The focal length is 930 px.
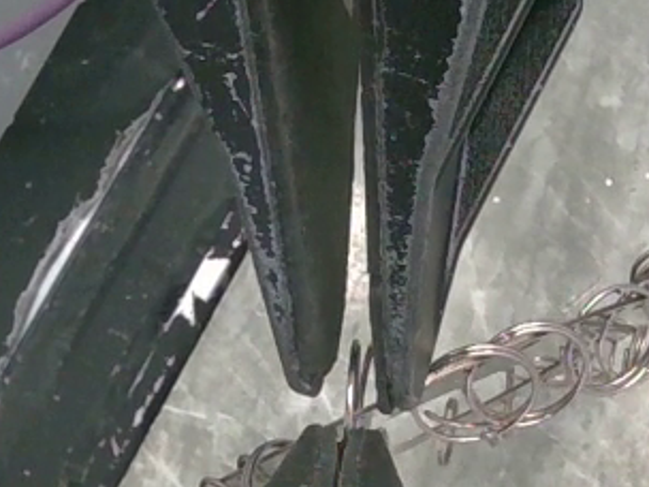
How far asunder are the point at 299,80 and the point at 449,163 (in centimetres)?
2.6

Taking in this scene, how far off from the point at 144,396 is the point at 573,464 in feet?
0.56

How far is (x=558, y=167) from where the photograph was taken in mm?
370

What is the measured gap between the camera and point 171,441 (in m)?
0.37

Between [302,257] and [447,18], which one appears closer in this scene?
[447,18]

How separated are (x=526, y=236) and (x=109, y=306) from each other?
0.17 metres

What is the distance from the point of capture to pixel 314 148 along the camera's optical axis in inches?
5.21

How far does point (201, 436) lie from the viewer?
1.196ft

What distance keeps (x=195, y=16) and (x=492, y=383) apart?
254mm

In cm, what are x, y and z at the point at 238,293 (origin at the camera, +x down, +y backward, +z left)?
(2.1, -37.9, 3.4)

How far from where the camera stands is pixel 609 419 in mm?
339

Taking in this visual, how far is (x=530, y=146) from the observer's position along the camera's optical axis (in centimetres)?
37.5

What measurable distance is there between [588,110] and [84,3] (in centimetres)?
22.3

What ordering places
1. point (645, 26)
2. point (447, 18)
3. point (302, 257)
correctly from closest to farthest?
point (447, 18) → point (302, 257) → point (645, 26)

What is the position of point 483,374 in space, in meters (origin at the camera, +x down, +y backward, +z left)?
(0.050, -0.350, -0.061)

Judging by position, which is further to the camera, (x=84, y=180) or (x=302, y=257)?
(x=84, y=180)

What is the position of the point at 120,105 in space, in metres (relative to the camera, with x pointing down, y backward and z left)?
(-0.058, -0.406, 0.086)

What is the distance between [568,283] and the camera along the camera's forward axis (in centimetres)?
35.6

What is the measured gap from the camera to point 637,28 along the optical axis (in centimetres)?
38.1

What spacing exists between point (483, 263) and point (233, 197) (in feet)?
0.35

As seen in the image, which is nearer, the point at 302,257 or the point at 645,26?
the point at 302,257

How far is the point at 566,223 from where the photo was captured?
36.4cm

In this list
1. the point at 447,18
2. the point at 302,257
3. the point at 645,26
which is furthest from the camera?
the point at 645,26
